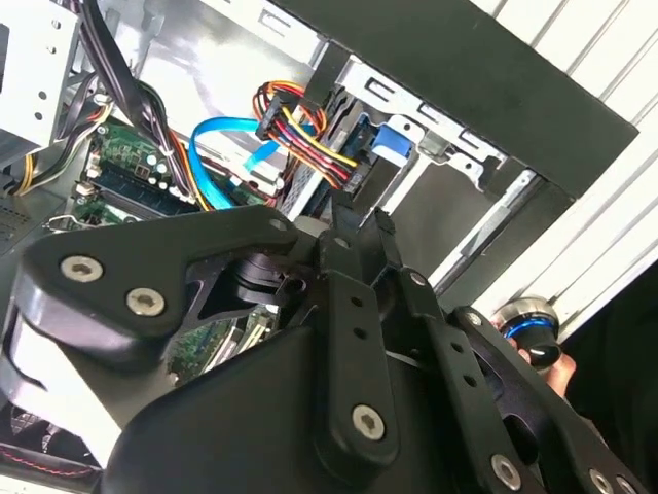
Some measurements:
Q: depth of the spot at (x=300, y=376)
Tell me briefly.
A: Roughly 7.4 centimetres.
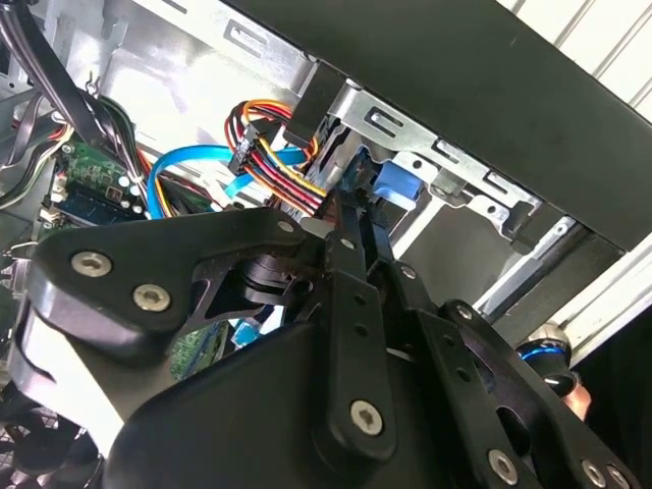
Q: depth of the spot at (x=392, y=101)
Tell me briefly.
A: Roughly 11.7 centimetres.
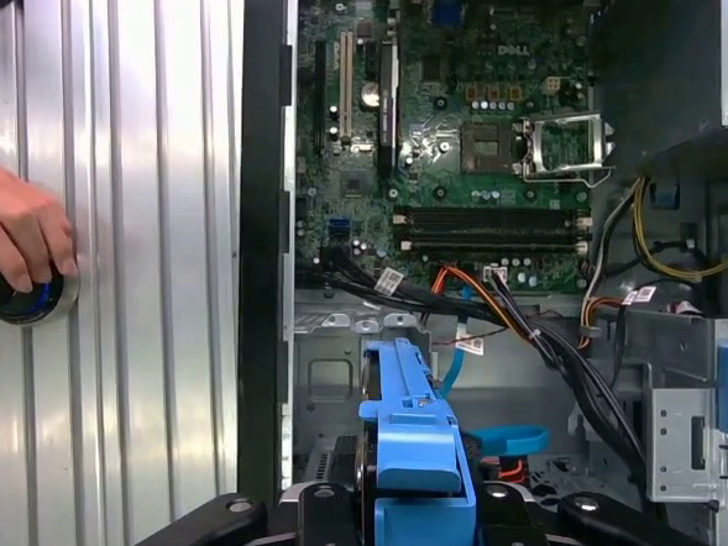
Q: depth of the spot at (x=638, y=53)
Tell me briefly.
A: Roughly 34.6 centimetres.
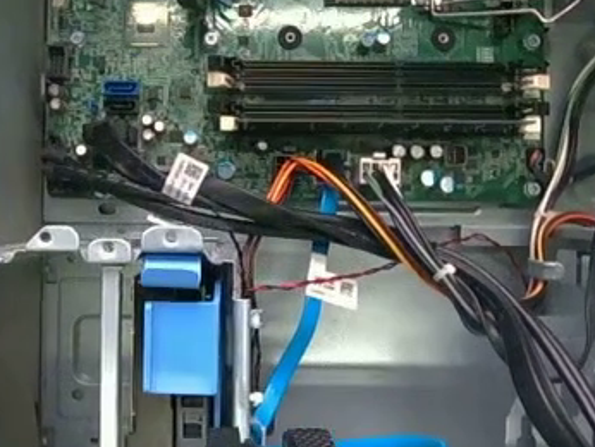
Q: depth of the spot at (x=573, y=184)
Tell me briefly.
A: Roughly 35.8 centimetres.
